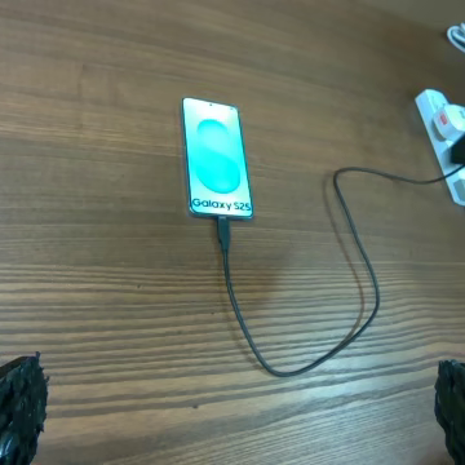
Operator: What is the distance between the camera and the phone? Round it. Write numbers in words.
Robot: forty-five centimetres
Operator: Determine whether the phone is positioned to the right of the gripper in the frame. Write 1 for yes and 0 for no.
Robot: 0
